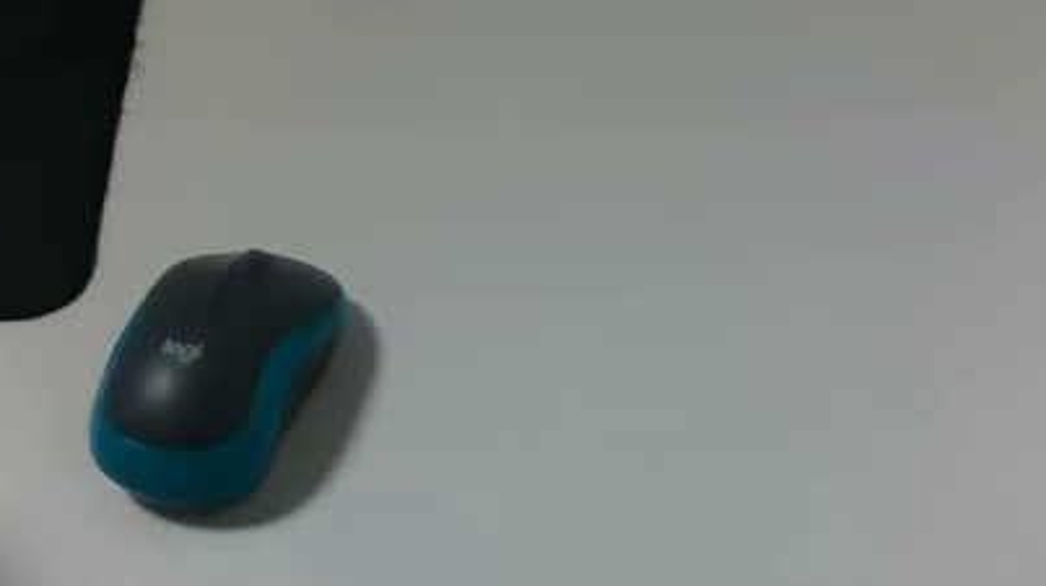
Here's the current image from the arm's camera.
distance camera the mouse located at [219, 379]
A) 21.8 cm
B) 43.0 cm
=> B)
Would the mouse located at [219, 379] go between two walls 12 cm apart?
A) No
B) Yes
=> B)
The mouse located at [219, 379] length?
A) 8.4 cm
B) 5.3 cm
=> A)
